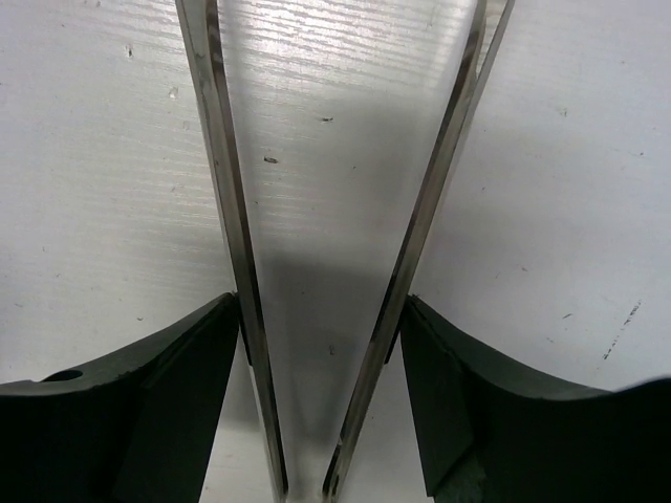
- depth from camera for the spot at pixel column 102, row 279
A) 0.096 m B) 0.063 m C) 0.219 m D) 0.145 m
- D
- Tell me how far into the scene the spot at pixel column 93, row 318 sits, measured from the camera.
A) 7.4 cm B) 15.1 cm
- B
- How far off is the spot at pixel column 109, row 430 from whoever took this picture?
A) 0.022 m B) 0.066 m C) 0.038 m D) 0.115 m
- B
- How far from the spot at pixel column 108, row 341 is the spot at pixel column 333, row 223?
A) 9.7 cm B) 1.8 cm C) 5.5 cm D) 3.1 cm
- A
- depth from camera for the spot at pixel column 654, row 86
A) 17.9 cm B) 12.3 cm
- B
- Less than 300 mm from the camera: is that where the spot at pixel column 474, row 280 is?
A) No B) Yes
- B
